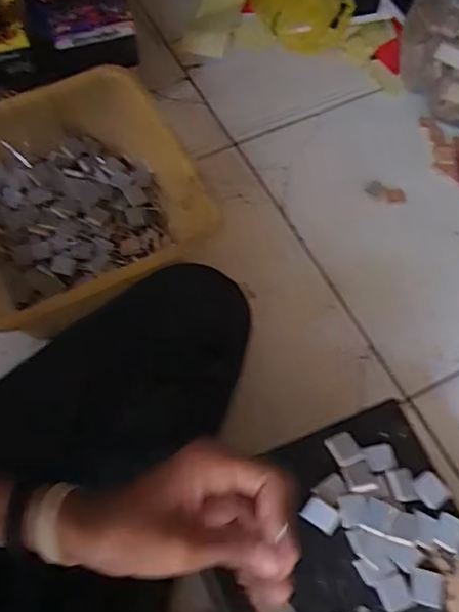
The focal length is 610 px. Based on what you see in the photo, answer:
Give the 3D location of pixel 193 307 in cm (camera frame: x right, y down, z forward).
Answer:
(-3.4, 0.1, 57.4)

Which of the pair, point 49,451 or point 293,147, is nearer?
point 49,451

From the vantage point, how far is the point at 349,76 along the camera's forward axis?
0.872 m

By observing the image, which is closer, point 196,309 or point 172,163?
point 196,309

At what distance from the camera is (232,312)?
0.566 meters

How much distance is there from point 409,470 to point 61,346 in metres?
0.325

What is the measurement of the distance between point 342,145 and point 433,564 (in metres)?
0.539

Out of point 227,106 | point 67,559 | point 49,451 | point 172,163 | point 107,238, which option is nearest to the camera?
point 67,559

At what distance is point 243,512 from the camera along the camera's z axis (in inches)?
14.85

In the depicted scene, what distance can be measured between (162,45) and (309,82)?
21.4 centimetres

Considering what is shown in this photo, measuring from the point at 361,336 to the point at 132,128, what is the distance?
368 mm

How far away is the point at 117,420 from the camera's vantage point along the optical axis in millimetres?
544

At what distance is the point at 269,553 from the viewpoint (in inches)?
13.28

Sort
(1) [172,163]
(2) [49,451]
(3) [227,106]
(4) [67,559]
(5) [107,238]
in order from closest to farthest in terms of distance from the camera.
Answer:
(4) [67,559]
(2) [49,451]
(5) [107,238]
(1) [172,163]
(3) [227,106]

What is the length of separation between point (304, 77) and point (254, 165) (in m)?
0.160

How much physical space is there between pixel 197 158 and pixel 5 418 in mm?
412

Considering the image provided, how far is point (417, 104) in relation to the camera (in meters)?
0.862

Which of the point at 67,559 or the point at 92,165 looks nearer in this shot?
the point at 67,559

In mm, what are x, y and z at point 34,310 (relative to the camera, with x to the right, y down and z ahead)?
(-182, 4, 565)

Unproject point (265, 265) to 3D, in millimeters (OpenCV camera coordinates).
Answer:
(43, -49, 743)

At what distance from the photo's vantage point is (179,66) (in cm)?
87.9

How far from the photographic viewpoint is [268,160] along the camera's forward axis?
0.812m

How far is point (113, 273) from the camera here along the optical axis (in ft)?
1.944
